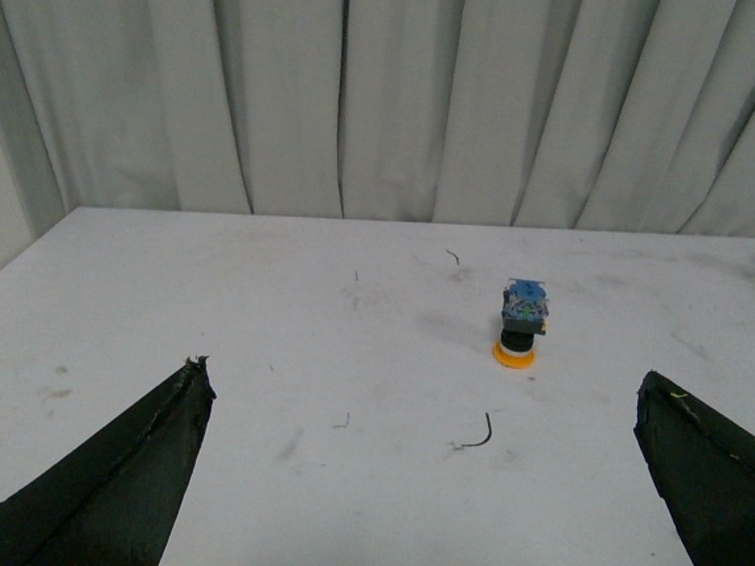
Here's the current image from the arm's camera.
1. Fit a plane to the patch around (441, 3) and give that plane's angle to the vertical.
6°
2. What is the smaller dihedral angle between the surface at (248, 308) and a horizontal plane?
0°
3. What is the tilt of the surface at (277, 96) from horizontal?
82°
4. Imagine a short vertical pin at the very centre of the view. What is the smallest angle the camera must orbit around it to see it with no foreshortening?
34°
